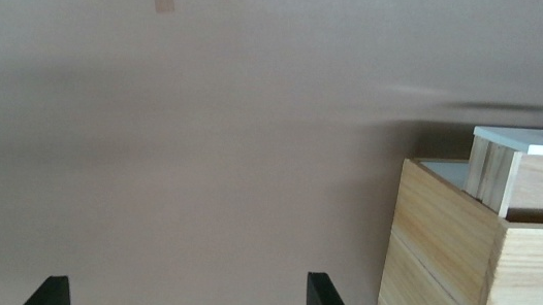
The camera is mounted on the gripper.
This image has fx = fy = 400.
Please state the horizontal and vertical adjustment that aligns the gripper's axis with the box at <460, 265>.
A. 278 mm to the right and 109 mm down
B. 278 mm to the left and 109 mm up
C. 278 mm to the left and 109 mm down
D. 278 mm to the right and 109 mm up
A
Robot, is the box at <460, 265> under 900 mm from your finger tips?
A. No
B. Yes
B
